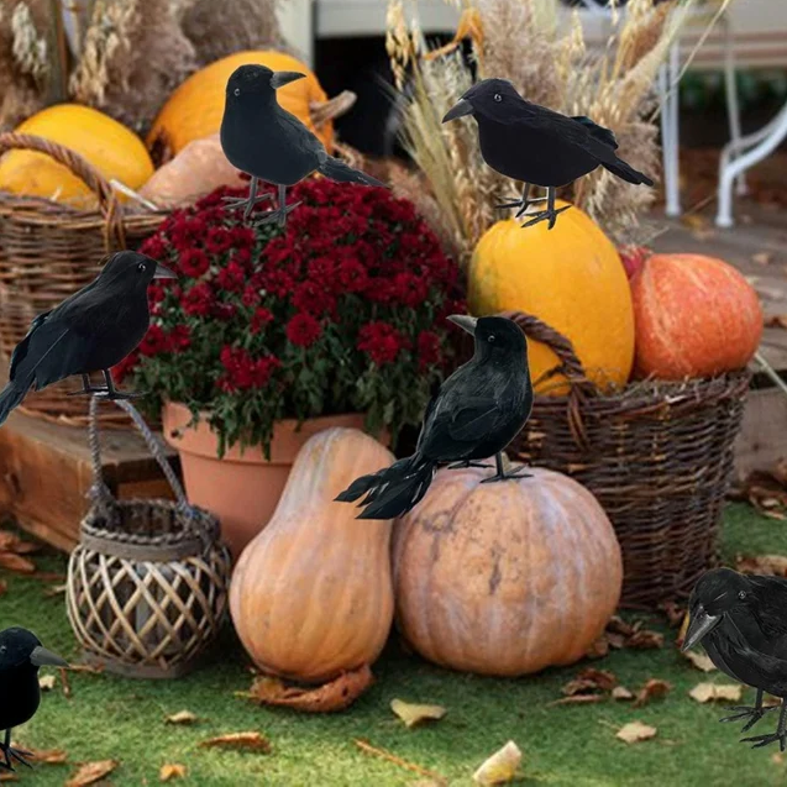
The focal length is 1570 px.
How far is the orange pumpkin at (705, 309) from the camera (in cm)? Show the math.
Endpoints: (634, 316), (763, 316)
Actual span ~ 22.4 cm
Span in pixels = 763 - 634 = 129 px
Depth = focal length * actual span / span in pixels = 1570 * 22.4 / 129 = 272.6 cm
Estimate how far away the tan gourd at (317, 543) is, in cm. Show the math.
Endpoints: (322, 431), (320, 683)
Actual span ~ 37.8 cm
Span in pixels = sqrt((322 - 320)**2 + (683 - 431)**2) = 252 px
Depth = focal length * actual span / span in pixels = 1570 * 37.8 / 252 = 235.5 cm
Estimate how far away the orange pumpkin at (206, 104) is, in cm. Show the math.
Endpoints: (145, 140), (332, 123)
Actual span ~ 38.2 cm
Span in pixels = sqrt((332 - 145)**2 + (140 - 123)**2) = 188 px
Depth = focal length * actual span / span in pixels = 1570 * 38.2 / 188 = 319.0 cm
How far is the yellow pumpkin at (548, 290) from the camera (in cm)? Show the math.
Endpoints: (562, 210), (560, 392)
Actual span ~ 29.9 cm
Span in pixels = sqrt((562 - 560)**2 + (392 - 210)**2) = 182 px
Depth = focal length * actual span / span in pixels = 1570 * 29.9 / 182 = 257.9 cm
